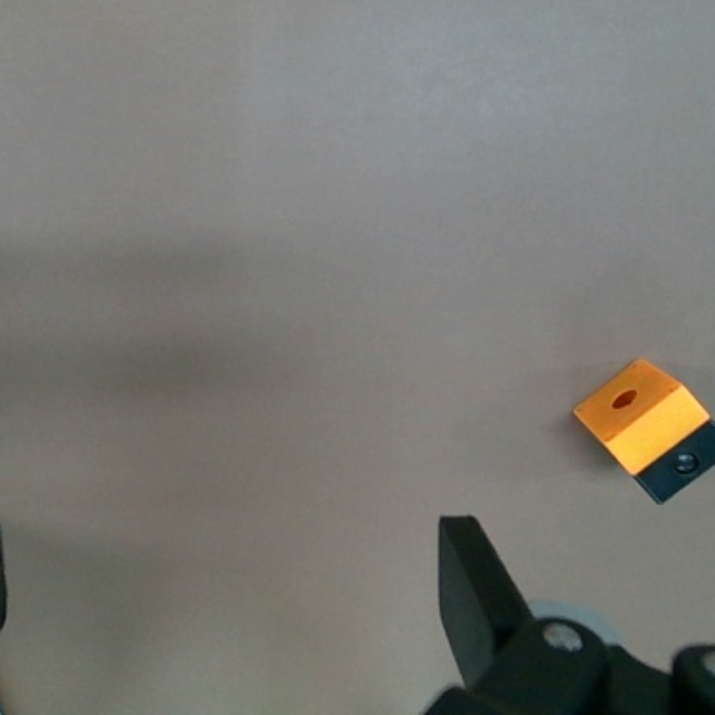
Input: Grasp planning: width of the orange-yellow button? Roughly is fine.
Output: 0.07 metres.
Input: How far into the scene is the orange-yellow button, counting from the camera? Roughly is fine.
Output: 0.54 metres.
